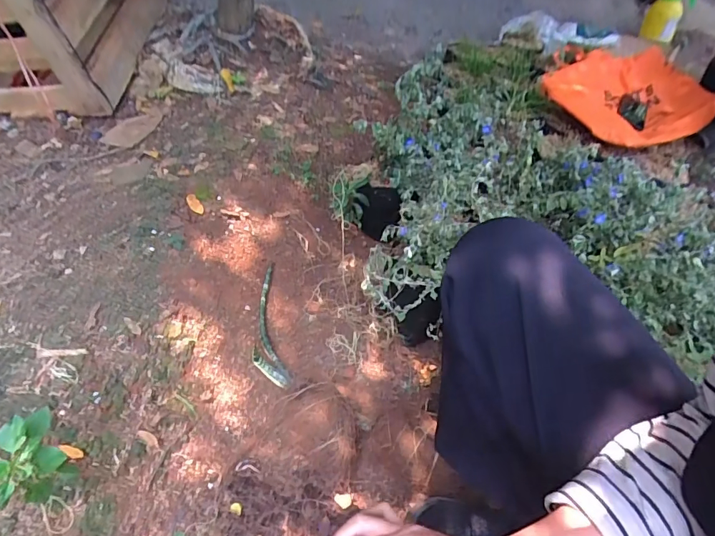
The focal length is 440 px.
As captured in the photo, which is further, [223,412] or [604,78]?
[604,78]

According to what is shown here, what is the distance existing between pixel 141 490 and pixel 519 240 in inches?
23.19

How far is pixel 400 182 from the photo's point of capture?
3.084ft

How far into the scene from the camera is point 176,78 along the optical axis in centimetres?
115.8

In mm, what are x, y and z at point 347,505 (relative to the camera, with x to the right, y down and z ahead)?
(-15, 365, 674)

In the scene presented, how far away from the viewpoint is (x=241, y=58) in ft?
4.01

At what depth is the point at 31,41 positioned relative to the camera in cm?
91.4

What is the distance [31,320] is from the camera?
0.66 metres

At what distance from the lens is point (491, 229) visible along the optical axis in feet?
1.52

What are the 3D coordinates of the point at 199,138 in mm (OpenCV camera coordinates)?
(-373, -306, 1036)

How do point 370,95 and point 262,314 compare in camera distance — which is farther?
point 370,95

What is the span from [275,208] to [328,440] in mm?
538

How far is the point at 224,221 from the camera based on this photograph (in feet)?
3.05

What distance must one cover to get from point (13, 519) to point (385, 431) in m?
0.49

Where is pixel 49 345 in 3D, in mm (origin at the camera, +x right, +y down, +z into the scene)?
(-443, 112, 633)

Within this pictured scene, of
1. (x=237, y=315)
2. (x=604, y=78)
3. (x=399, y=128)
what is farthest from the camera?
(x=604, y=78)

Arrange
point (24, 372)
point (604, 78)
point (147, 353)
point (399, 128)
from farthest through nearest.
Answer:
point (604, 78) → point (399, 128) → point (147, 353) → point (24, 372)

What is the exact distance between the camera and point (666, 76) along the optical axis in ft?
4.50

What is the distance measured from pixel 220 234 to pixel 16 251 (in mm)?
338

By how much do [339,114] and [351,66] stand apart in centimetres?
36.5

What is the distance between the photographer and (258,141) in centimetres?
108.0

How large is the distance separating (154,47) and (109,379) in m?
0.98

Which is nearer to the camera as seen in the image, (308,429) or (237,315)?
(308,429)
